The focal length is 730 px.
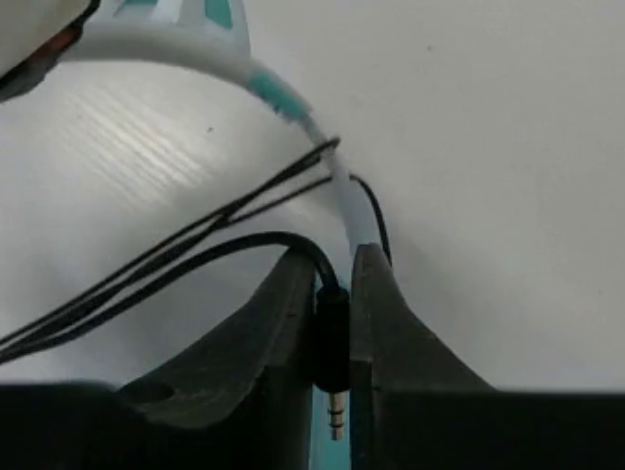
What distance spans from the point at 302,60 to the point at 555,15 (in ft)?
0.454

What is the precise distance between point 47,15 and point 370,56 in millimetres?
273

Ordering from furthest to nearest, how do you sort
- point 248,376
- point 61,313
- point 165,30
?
point 61,313
point 165,30
point 248,376

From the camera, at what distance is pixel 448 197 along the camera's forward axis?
361mm

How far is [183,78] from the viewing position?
0.384 meters

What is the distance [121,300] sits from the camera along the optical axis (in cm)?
36.6

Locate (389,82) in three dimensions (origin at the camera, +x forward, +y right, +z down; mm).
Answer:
(374, 40, -80)

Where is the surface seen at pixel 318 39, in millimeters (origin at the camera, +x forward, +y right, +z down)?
(381, 3, -104)

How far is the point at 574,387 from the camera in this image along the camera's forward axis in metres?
0.341

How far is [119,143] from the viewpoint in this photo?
0.380m

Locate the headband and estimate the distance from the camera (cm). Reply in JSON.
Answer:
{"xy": [230, 71], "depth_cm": 24.6}

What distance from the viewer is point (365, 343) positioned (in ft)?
0.300

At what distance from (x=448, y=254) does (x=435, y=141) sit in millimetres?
58

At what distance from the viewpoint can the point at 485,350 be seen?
34.7 cm

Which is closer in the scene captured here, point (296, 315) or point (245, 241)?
point (296, 315)

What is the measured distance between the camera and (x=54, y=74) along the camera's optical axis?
15.37 inches

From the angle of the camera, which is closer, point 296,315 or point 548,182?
point 296,315

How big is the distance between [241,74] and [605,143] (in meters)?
0.206
